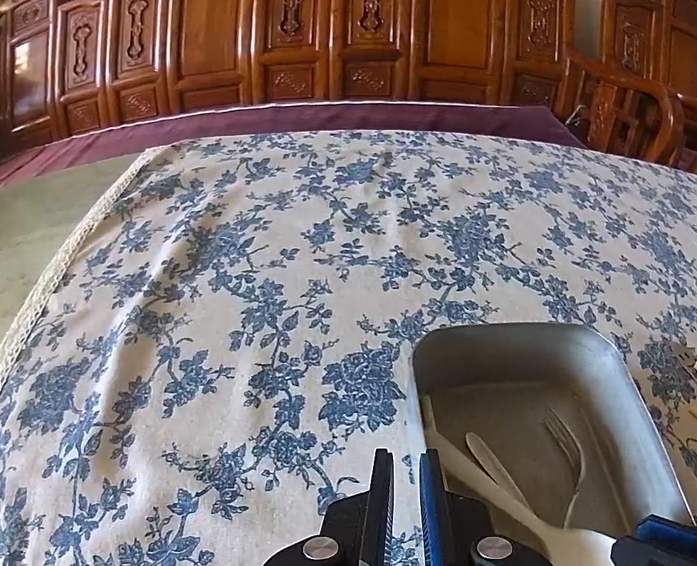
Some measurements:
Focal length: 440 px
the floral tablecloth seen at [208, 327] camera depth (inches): 12.2
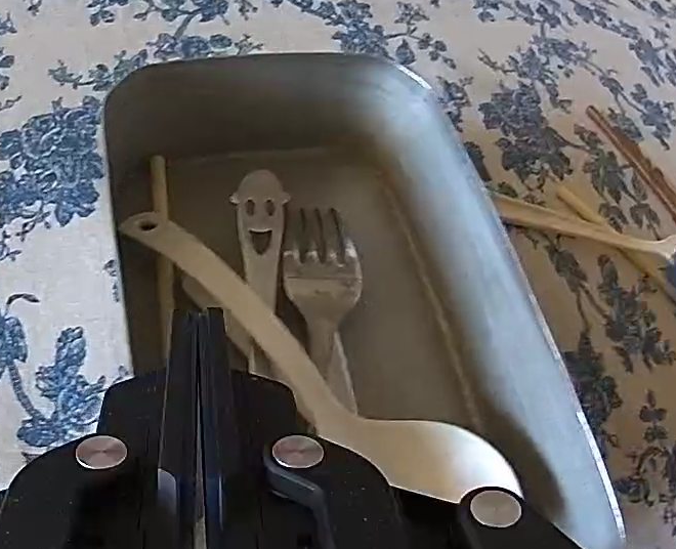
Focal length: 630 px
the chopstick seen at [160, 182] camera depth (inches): 9.2
